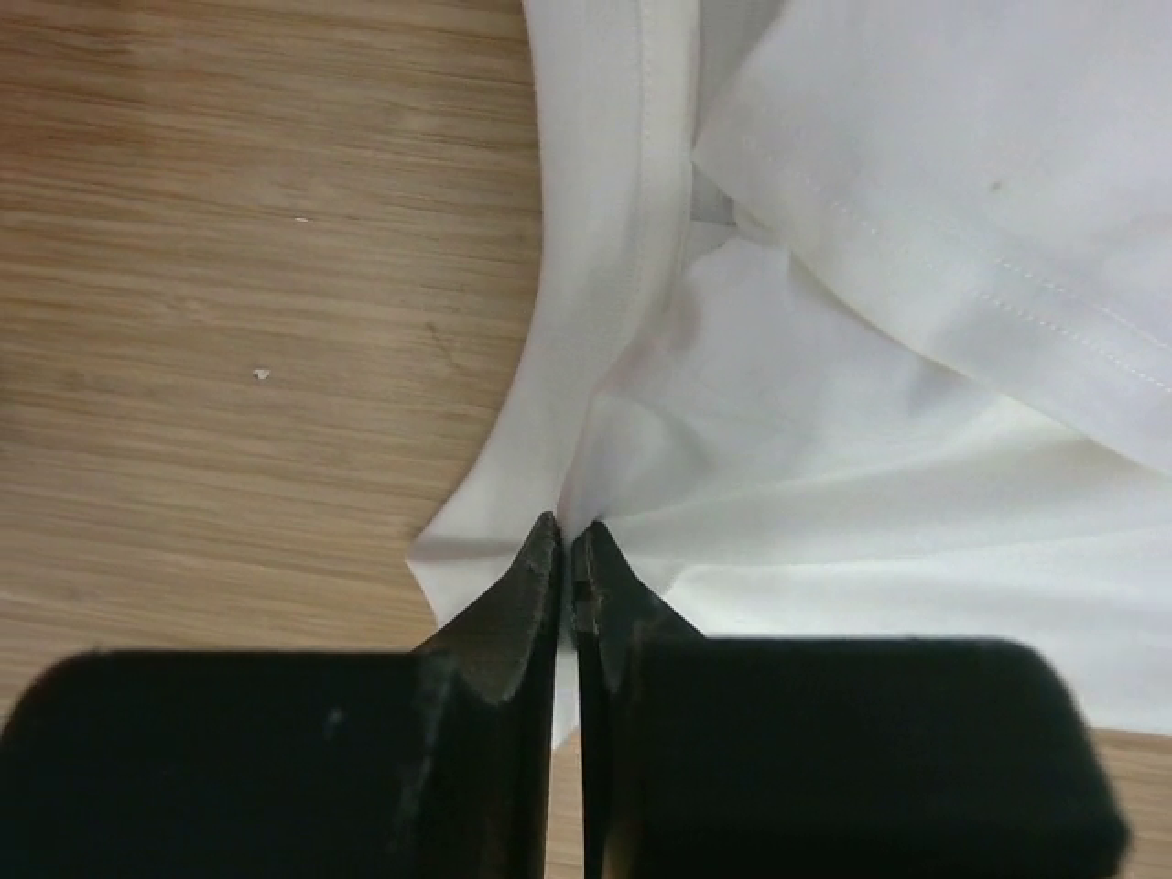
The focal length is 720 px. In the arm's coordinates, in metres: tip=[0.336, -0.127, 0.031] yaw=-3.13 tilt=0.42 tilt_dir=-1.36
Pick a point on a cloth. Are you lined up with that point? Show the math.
Cloth: at (868, 403)
Going straight down, the gripper lands at: (574, 513)
Error right in the image ≈ 0.058 m
Error up in the image ≈ 0.027 m
Image right, in the arm's axes = (cos(yaw), sin(yaw)) = (cos(-3.13), sin(-3.13)) = (-1.000, -0.012)
Image up, in the arm's axes = (-sin(yaw), cos(yaw)) = (0.012, -1.000)
Move = error right × image right + error up × image up = 0.058 × (-1.000, -0.012) + 0.027 × (0.012, -1.000) = (-0.058, -0.028) m
New position = tip + move = (0.336, -0.127) + (-0.058, -0.028) = (0.278, -0.155) m
Distance to move = √((-0.058)² + (-0.028)²) = 0.064 m
Lined up (within 0.02 m)? 0.064 ≥ 0.02, so no
